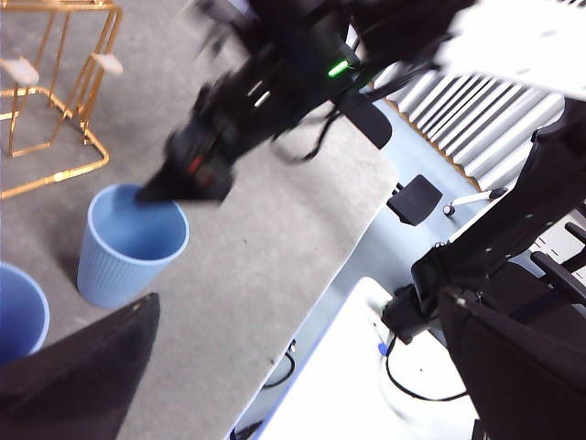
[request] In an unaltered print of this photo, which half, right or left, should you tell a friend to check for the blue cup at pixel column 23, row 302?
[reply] left
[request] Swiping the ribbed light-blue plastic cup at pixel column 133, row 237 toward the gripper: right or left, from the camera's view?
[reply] right
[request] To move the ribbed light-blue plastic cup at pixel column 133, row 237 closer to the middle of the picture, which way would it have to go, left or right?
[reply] right
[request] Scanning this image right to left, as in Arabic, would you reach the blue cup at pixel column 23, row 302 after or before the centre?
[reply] after
